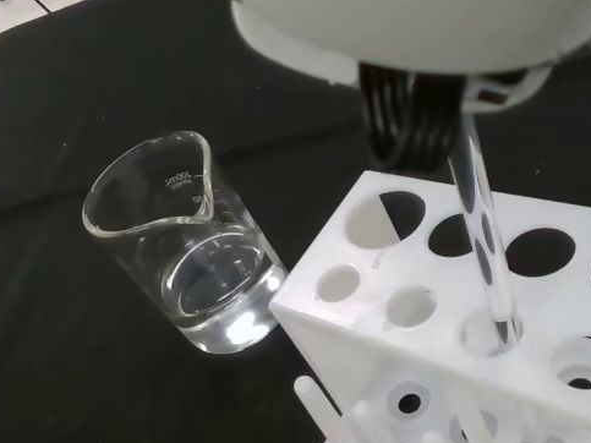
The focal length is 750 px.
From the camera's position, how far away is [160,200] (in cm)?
38.6

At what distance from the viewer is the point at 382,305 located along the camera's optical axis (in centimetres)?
24.9

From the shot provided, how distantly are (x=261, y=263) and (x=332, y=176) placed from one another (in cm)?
10.2

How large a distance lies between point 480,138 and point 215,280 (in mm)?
172

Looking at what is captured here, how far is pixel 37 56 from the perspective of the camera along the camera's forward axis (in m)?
0.79

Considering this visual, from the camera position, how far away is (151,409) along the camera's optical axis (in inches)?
14.99

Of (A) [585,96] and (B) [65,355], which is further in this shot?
(B) [65,355]

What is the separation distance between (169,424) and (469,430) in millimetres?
173

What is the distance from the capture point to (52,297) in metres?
0.48

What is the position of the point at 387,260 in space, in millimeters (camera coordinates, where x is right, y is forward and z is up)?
(32, 262, -14)

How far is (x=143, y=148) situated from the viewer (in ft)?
1.21

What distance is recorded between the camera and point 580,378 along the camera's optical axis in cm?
29.9

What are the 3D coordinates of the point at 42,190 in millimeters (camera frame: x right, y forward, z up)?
(-198, 586, 24)

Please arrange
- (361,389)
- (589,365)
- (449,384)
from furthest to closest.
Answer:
1. (361,389)
2. (589,365)
3. (449,384)

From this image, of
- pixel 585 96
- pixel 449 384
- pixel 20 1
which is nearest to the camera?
pixel 449 384

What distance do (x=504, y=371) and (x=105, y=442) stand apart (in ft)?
0.78

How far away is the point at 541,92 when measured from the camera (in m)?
0.42

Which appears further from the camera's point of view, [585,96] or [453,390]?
[585,96]

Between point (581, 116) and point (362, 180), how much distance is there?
0.16 meters

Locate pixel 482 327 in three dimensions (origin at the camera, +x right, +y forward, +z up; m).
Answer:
(0.057, 0.227, -0.032)

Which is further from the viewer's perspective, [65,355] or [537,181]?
[65,355]

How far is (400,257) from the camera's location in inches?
10.23

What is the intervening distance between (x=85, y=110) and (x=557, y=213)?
0.49 metres
